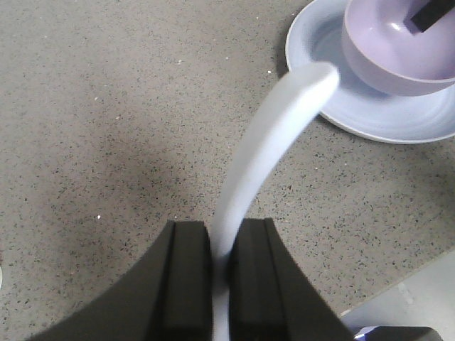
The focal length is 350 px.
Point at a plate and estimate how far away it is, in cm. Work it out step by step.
Location: (375, 115)
Edge pixels: (292, 24), (438, 140)
Size in pixels = √((438 - 292)² + (140 - 24)²) = 186 px
True size ≈ 20.0 cm
Depth = focal length × true size / size in pixels = 350 × 20.0 / 186 = 37.6 cm
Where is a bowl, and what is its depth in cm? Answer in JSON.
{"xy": [400, 60], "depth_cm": 38.6}
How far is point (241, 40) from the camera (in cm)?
44.4
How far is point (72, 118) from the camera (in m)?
0.404
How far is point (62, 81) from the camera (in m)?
0.433
